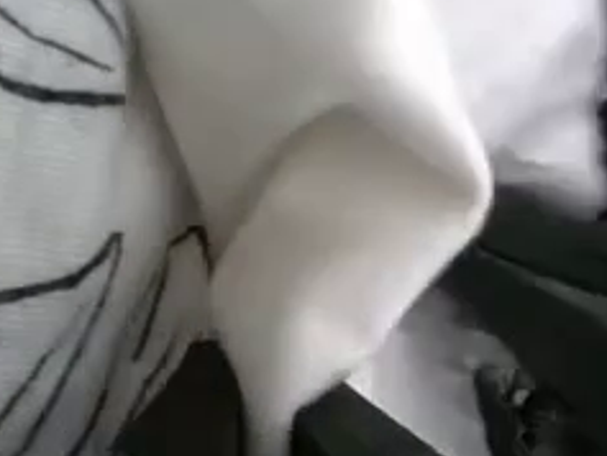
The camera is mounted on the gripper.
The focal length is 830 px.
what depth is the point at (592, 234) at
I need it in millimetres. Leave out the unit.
174
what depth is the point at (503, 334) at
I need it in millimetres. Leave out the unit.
177
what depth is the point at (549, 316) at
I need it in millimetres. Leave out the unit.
174
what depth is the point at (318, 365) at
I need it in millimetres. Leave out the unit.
93
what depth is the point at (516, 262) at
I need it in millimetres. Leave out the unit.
177
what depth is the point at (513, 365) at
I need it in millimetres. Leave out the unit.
177
